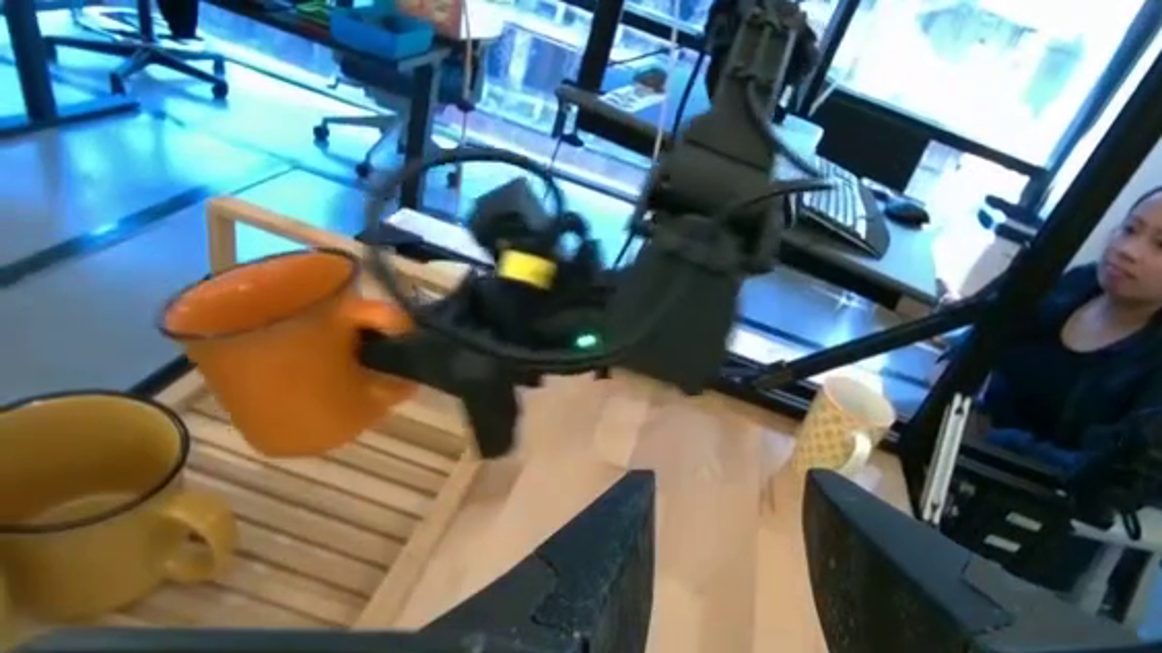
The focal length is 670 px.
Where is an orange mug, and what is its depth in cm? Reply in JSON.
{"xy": [299, 377], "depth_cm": 38.3}
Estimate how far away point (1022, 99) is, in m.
3.33
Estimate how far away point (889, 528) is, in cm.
8.2
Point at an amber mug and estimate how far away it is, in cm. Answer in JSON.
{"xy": [108, 532], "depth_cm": 36.8}
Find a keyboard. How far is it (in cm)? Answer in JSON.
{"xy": [839, 209], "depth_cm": 132.6}
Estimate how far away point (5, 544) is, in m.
0.35
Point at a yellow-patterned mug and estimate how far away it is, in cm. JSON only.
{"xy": [849, 419], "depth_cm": 69.4}
